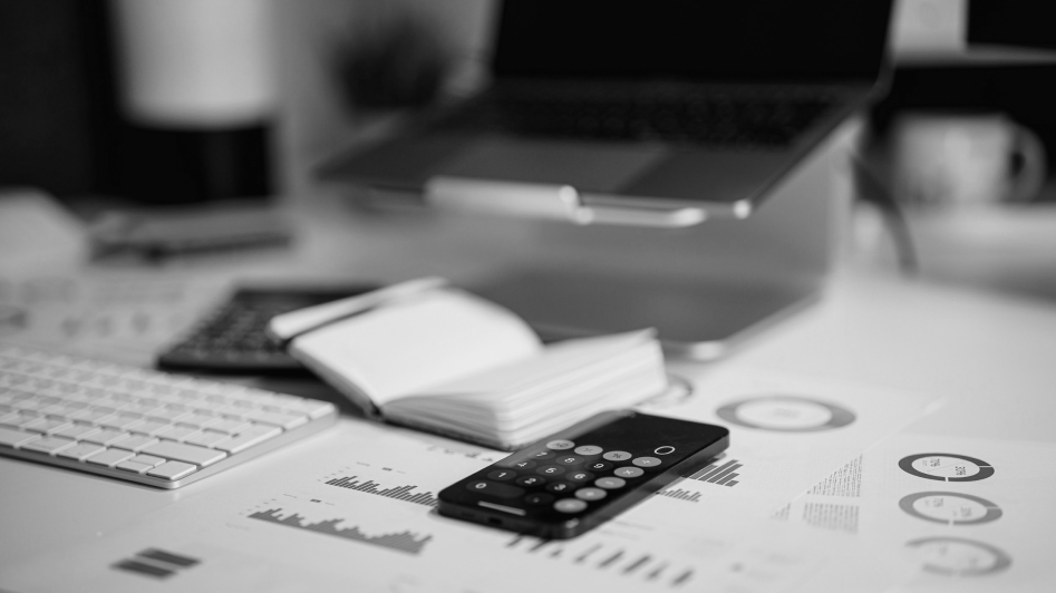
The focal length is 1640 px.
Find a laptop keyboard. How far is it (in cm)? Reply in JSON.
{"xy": [649, 118], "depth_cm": 99.1}
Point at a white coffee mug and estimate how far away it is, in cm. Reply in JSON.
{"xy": [965, 159], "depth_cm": 117.0}
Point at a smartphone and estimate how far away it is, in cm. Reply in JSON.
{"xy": [582, 474], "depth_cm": 67.6}
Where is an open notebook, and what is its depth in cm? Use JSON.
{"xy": [466, 362], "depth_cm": 80.0}
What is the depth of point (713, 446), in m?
0.71
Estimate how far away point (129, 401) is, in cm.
76.2
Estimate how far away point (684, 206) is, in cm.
85.3
